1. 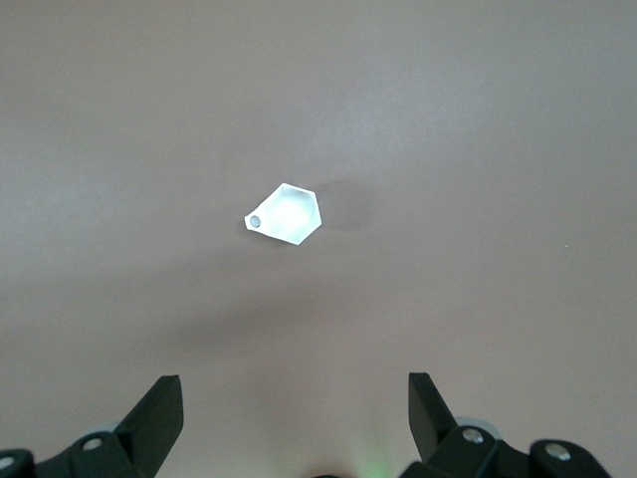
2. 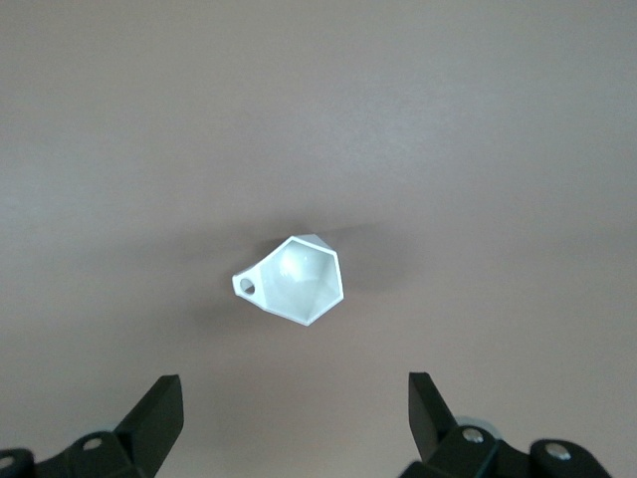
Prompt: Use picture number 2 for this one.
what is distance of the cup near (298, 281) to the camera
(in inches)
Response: Maybe 17.6 inches.

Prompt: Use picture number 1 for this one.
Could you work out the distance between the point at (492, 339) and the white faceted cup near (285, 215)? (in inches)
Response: It's about 16.1 inches.

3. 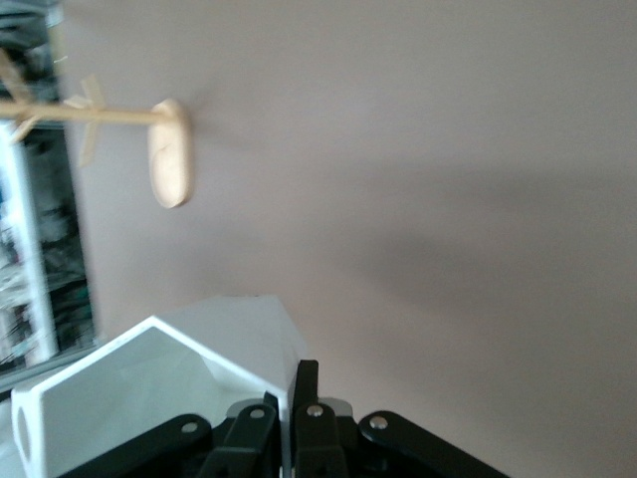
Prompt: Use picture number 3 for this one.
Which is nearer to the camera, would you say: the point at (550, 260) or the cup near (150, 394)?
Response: The nearer one is the cup near (150, 394).

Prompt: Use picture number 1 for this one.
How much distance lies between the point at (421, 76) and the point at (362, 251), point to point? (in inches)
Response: Looks like 11.3 inches.

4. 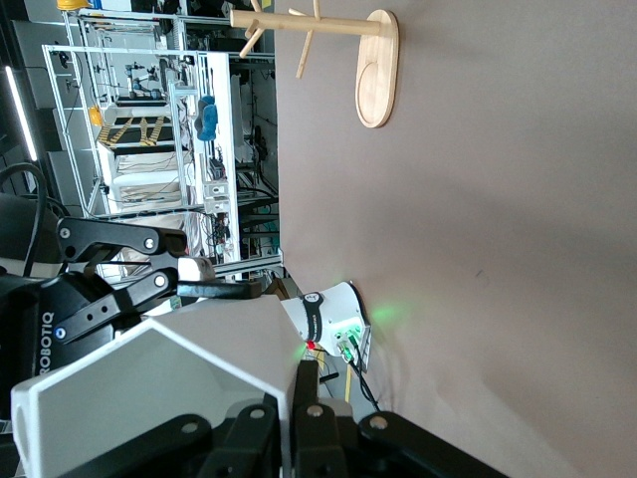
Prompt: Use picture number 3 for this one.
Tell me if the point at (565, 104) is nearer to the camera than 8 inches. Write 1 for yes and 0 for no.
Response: 0

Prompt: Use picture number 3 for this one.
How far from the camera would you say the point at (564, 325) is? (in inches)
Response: I'd say 14.2 inches.

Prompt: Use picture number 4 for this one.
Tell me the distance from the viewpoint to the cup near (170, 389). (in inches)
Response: Roughly 6.6 inches from the viewpoint.

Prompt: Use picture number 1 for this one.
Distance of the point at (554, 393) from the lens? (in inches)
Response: 26.3 inches from the camera.

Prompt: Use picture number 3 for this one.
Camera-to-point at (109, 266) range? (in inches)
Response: 50.7 inches, roughly.

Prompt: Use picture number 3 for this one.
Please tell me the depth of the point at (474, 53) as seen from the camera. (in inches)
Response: It's about 14.7 inches away.

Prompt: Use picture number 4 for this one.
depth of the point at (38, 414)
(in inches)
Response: Depth: 5.1 inches.

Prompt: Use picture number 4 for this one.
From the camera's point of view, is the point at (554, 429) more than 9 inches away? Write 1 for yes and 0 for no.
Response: 1

